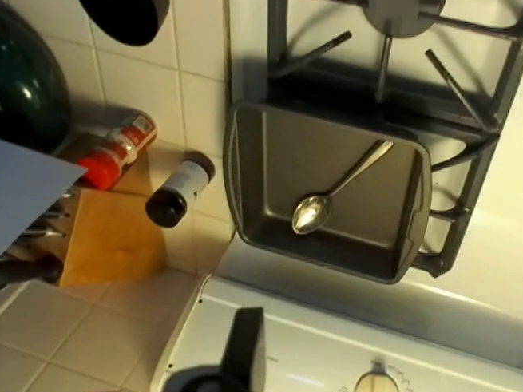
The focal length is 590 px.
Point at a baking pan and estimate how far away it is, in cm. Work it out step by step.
Position in the image: (295, 144)
Edges: (225, 164), (428, 213)
Span in the image = √((428 − 225)² + (213 − 164)²) = 209 px
True span ≈ 24.9 cm
Distance from the camera = focal length × true span ÷ span in the image = 590 × 24.9 ÷ 209 = 70.3 cm
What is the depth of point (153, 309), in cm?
91.0
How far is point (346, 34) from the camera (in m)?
0.605
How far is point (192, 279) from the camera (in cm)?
95.2
